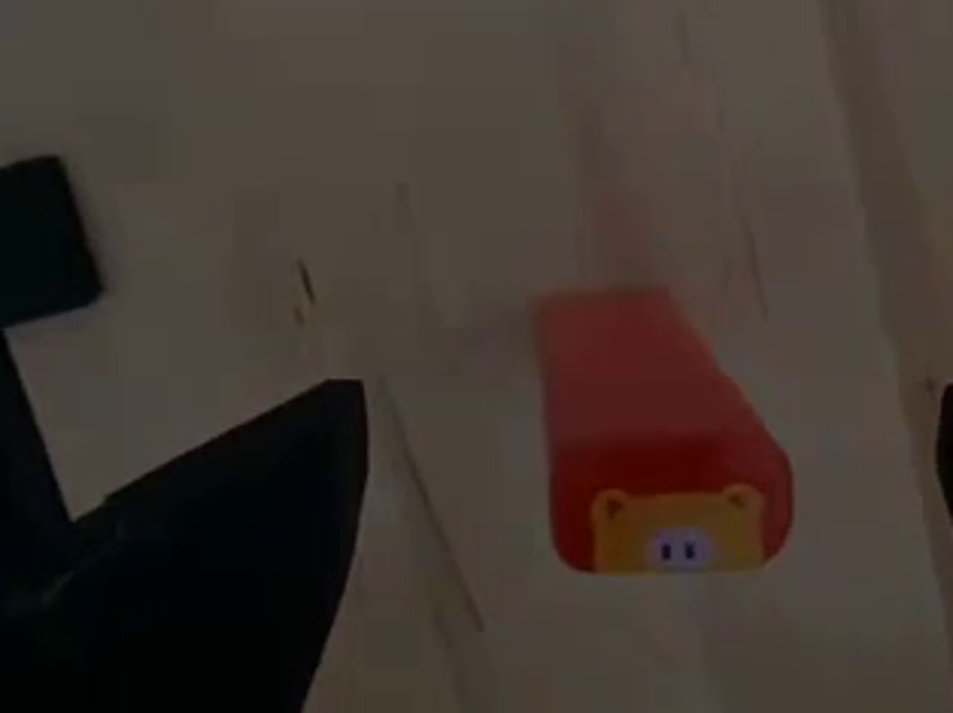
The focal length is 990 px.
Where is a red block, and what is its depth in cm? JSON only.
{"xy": [647, 435], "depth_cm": 10.5}
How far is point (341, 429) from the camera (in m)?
0.09
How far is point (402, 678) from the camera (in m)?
0.19
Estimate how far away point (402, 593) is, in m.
0.18
